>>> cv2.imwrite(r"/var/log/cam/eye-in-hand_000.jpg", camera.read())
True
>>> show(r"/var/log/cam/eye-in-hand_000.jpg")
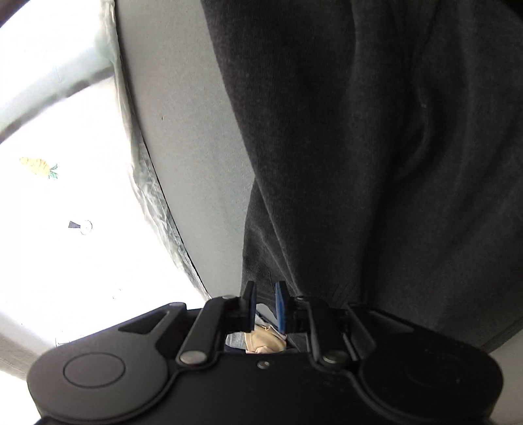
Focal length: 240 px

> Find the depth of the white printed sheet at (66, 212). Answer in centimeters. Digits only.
26.8
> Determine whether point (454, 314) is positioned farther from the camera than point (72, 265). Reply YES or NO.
NO.
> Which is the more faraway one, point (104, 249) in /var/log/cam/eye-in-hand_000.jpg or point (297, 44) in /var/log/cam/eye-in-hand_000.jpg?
point (104, 249) in /var/log/cam/eye-in-hand_000.jpg
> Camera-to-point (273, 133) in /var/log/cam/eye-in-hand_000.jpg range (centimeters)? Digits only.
10.2
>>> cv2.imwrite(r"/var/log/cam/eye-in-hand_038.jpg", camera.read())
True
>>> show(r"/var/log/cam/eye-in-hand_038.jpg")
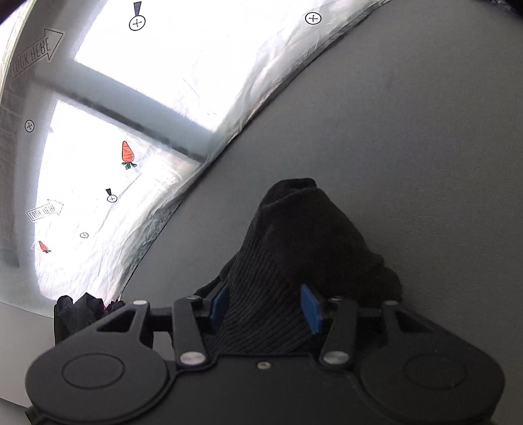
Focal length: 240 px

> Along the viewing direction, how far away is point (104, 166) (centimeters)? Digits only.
41.1
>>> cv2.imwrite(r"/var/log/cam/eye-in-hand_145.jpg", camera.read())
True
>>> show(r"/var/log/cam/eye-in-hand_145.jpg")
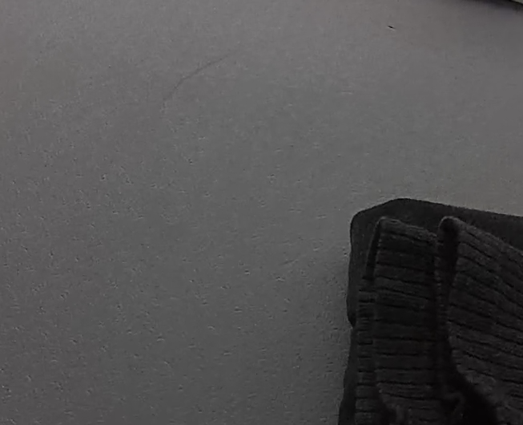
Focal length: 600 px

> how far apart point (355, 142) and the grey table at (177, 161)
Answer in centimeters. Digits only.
9.2
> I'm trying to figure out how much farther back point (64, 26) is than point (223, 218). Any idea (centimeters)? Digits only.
11.1
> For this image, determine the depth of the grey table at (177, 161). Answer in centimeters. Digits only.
29.9
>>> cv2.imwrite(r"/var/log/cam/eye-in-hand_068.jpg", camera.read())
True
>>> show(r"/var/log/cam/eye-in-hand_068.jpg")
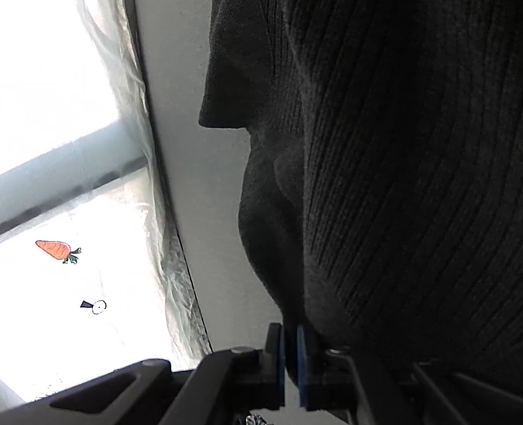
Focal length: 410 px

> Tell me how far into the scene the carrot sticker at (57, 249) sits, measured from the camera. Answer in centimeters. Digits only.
49.1
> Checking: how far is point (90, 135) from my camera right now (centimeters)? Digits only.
43.6
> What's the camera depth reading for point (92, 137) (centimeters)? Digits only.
44.0
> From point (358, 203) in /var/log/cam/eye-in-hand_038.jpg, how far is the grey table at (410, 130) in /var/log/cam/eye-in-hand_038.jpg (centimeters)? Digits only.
10.6
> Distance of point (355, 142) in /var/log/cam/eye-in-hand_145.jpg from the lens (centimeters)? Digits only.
31.2
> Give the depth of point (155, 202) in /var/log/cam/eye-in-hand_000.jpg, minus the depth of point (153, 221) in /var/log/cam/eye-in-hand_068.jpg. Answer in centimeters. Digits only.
-16.0
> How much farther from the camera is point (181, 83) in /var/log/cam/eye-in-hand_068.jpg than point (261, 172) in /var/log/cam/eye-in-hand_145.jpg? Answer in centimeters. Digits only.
4.6
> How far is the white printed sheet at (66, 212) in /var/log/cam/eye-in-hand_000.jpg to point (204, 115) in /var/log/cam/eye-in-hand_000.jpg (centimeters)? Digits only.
26.0
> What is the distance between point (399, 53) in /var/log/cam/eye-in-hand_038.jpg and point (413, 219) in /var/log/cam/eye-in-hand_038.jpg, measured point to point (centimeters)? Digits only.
26.8
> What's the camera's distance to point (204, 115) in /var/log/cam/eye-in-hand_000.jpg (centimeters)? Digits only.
20.7
